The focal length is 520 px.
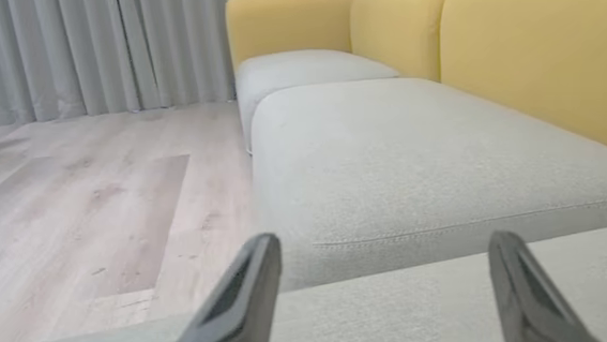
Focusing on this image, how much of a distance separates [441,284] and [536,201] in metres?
0.293

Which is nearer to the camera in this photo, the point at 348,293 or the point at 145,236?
the point at 348,293

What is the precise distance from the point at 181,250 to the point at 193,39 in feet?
7.816

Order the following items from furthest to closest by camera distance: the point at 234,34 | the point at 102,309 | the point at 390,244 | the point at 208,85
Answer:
the point at 208,85
the point at 234,34
the point at 102,309
the point at 390,244

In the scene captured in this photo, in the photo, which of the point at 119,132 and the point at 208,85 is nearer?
the point at 119,132

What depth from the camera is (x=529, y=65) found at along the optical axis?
1.104 meters

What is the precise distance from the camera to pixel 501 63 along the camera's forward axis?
1.226 m

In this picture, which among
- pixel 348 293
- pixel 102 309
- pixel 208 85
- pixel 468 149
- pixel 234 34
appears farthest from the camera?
pixel 208 85

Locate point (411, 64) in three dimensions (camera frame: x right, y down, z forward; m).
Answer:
(0.376, -0.365, 1.800)

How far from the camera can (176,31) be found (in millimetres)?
3499

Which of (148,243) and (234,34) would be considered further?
(234,34)

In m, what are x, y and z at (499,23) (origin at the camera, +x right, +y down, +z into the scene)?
(0.471, -0.356, 1.228)

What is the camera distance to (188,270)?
1.279 m

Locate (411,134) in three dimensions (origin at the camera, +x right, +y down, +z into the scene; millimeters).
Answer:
(177, -59, 845)

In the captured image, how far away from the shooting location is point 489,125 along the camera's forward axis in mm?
872

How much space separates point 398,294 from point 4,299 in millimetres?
1173

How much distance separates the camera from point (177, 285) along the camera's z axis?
1.222m

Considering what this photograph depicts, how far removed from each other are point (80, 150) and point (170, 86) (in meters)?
1.059

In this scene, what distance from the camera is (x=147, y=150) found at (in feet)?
8.098

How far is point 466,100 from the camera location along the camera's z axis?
3.819ft

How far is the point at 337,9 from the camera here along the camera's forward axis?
2.713m

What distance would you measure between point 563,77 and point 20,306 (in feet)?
4.095

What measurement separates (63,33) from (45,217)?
202.4 centimetres
